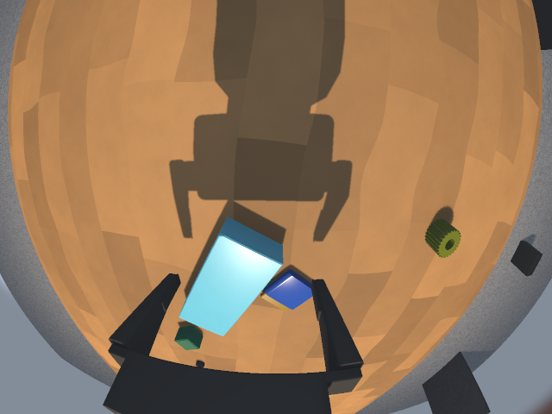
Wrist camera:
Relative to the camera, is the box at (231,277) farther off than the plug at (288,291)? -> no
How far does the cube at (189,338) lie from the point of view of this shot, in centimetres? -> 20.4
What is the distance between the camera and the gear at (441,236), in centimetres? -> 14.7
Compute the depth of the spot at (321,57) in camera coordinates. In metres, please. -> 0.118
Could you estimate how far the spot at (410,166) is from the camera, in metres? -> 0.145
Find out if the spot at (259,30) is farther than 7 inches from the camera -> no
